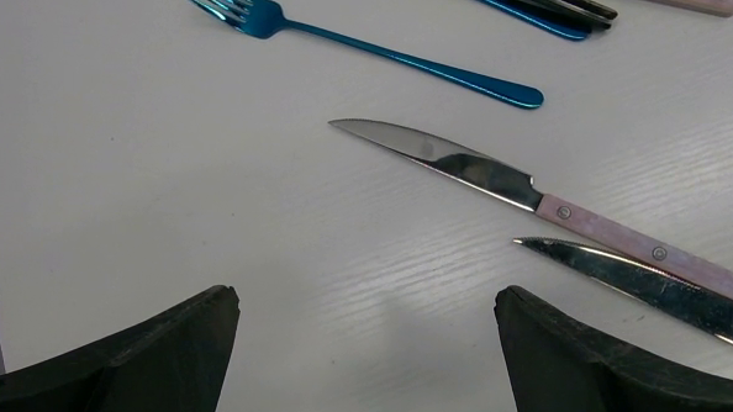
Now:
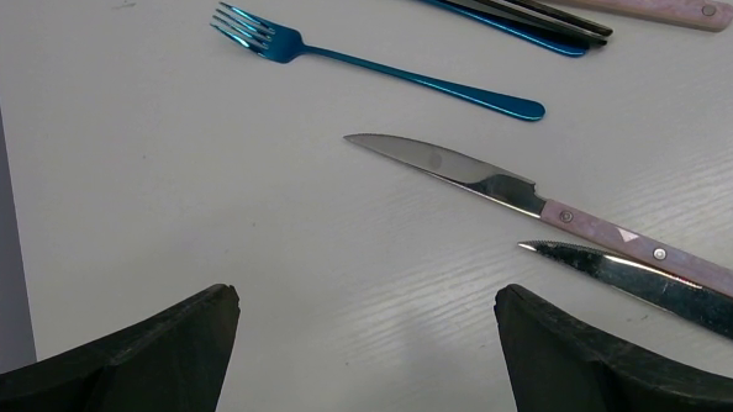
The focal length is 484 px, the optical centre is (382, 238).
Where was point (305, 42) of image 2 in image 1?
[286, 16]
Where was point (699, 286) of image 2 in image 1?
[697, 287]
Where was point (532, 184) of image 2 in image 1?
[528, 177]
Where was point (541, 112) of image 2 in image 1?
[539, 100]
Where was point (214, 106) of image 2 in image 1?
[187, 84]
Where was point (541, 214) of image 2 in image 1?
[537, 209]
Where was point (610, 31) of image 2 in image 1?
[615, 14]
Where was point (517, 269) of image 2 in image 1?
[512, 265]
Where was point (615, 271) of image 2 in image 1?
[612, 271]
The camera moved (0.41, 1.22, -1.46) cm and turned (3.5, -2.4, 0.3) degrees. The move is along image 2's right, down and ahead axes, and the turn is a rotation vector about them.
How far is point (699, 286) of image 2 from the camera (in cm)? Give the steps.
In image 1: (697, 287)
Lens distortion: small
Corrected for the turn = (697, 287) rotated by (-3.5, 2.4, -0.3) degrees = (730, 317)
Shift in x = 730 − 699 = 31 px
Pixels from centre = 730 − 382 = 348 px
Depth = (focal length × move right − pixels from centre × move ahead) / shift = (484 × 0.41 − 348 × (-1.46)) / 31 = (198.44 − (-508.08)) / 31 = 706.52 / 31 = 22.8 cm
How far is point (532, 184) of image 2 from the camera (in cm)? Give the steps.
In image 1: (528, 177)
Lens distortion: small
Corrected for the turn = (528, 177) rotated by (-3.5, 2.4, -0.3) degrees = (549, 205)
Shift in y = 205 − 184 = 21 px
Pixels from centre = 205 − 238 = -33 px
Depth = (focal length × move down − pixels from centre × move ahead) / shift = (484 × 1.22 − (-33) × (-1.46)) / 21 = (590.48 − 48.18) / 21 = 542.3 / 21 = 25.8 cm
